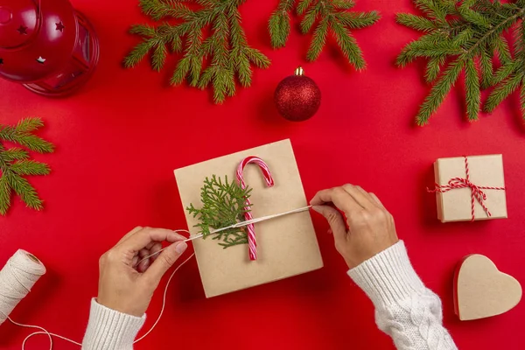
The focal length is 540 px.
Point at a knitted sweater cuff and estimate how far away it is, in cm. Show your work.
Location: (388, 276)
Endpoints: (350, 276), (418, 276)
Apparent span = 418 - 350 = 68 px
True span: about 9.5 cm
Depth = focal length * true span / apparent span = 540 * 9.5 / 68 = 75.4 cm
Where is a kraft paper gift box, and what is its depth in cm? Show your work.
Location: (271, 234)
Endpoints: (252, 149), (257, 283)
Apparent span = sqrt((257 - 252)^2 + (283 - 149)^2) = 134 px
True span: about 20.3 cm
Depth = focal length * true span / apparent span = 540 * 20.3 / 134 = 81.8 cm
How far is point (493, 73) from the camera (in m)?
0.877
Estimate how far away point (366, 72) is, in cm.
90.5
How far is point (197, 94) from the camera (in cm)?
89.9
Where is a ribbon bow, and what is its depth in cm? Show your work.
Location: (467, 185)
Endpoints: (435, 184), (504, 190)
Apparent span = sqrt((504 - 435)^2 + (190 - 184)^2) = 69 px
True span: about 10.9 cm
Depth = focal length * true span / apparent span = 540 * 10.9 / 69 = 85.3 cm
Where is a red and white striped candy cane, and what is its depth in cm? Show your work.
Location: (248, 203)
Endpoints: (251, 259), (253, 156)
Apparent span = sqrt((253 - 251)^2 + (259 - 156)^2) = 103 px
True span: about 15.2 cm
Depth = focal length * true span / apparent span = 540 * 15.2 / 103 = 79.7 cm
